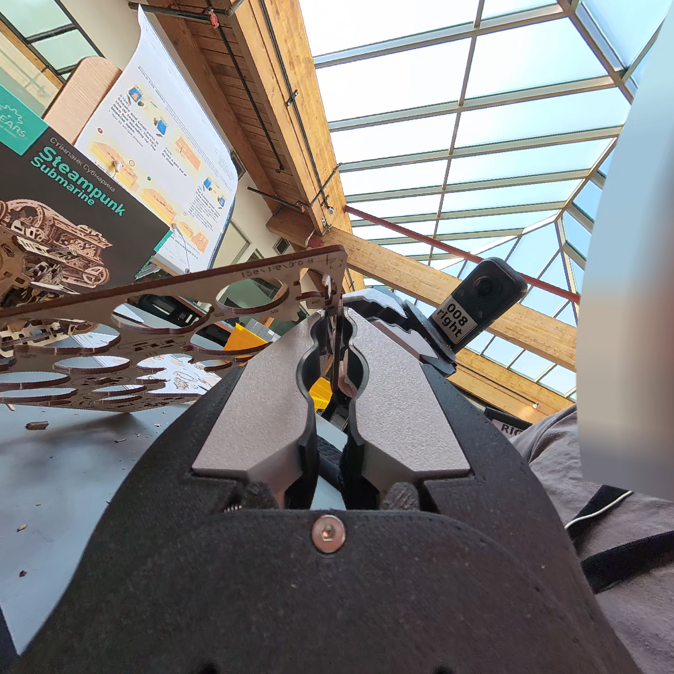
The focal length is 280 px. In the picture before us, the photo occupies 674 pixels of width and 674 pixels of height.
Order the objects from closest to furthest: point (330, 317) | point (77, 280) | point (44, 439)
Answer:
point (330, 317), point (44, 439), point (77, 280)

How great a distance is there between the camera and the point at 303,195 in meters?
4.609

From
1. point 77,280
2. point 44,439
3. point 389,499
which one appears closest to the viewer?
point 389,499

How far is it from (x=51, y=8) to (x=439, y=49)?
4.039 meters

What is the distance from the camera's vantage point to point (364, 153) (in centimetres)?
491.5

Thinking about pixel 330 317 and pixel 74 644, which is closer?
pixel 74 644

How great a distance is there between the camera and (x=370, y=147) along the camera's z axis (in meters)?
4.796

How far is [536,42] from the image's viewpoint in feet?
10.967

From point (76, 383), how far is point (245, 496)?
14.2 cm

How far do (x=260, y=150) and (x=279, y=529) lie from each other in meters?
5.722

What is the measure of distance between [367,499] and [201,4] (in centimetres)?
474.1

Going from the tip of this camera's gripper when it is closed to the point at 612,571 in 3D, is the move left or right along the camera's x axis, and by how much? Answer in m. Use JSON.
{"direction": "right", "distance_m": 0.169}

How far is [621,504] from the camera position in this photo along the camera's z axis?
0.202m

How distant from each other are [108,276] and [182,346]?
0.337m

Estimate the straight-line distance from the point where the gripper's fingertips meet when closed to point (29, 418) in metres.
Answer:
0.189

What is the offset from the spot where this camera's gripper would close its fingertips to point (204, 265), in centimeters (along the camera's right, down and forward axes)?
(-30.4, -15.0, 49.9)

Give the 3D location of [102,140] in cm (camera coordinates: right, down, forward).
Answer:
(-35.8, -29.9, 43.1)

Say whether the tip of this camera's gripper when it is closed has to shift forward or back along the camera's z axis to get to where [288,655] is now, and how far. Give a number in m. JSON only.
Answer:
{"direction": "back", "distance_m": 0.115}

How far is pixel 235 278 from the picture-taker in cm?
9.4

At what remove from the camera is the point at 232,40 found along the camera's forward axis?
3.160 m

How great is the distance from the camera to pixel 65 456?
0.505 feet

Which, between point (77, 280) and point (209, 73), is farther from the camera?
point (209, 73)

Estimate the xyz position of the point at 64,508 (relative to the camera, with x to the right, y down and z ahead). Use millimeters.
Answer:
(-123, 77, 127)

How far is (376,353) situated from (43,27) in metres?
4.918

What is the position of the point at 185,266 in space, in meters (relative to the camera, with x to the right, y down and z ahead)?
(-0.318, -0.148, 0.594)

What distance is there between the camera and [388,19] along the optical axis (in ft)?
10.786

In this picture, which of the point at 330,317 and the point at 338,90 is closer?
the point at 330,317
